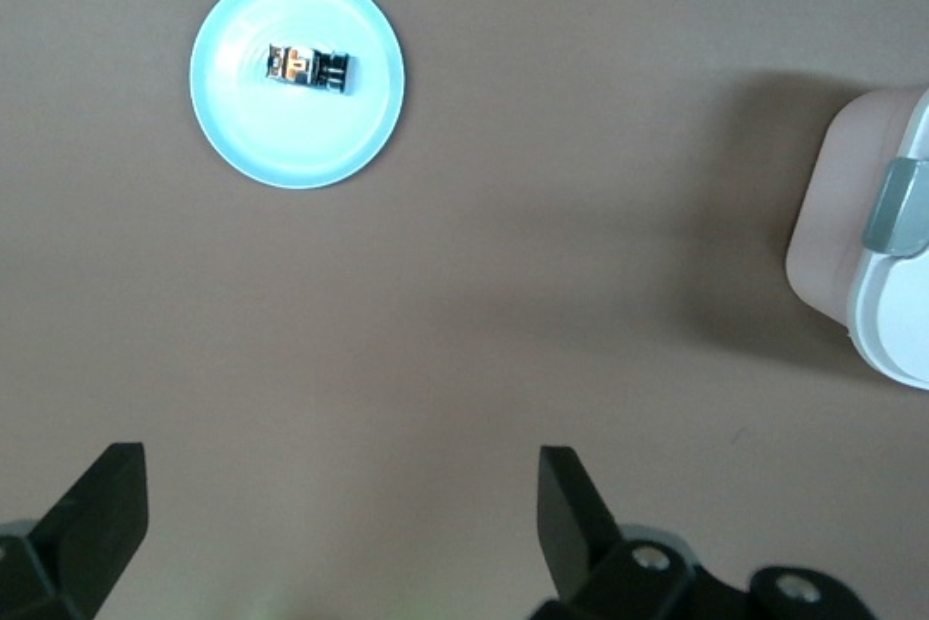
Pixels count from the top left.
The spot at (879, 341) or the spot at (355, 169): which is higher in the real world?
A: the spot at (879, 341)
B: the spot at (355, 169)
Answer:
A
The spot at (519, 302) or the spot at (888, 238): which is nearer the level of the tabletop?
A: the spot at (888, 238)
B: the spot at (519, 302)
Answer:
B
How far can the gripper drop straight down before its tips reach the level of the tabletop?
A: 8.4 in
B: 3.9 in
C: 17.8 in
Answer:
C
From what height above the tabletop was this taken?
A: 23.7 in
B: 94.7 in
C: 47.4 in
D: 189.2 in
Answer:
A
